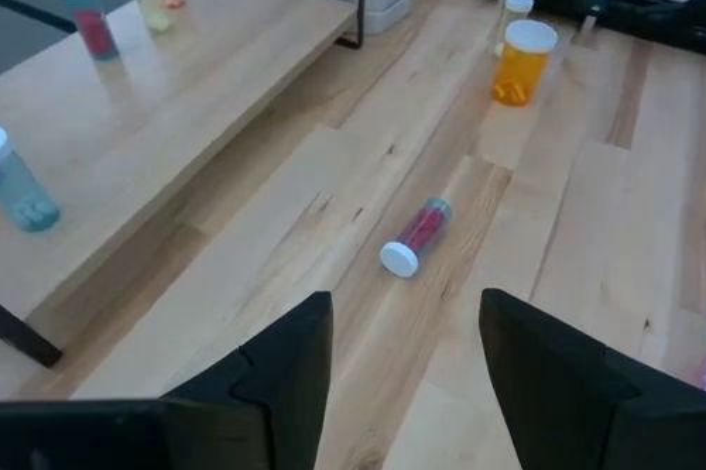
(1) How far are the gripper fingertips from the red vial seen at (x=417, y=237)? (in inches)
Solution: 8.4 inches away.
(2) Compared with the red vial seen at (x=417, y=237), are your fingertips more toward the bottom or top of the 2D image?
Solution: The fingertips are nearer the bottom of the 2D image than the red vial seen at (x=417, y=237).
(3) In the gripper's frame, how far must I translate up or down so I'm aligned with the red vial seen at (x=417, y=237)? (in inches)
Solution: The up/down move of the end effector in its own frame that lines it up with the red vial seen at (x=417, y=237) is 2.3 inches down.
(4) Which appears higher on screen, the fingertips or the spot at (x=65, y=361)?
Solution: The fingertips are higher in the camera image.
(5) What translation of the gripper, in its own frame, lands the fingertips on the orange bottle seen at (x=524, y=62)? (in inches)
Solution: Move the gripper 5.3 inches right, 2.3 inches up and 13.5 inches forward.
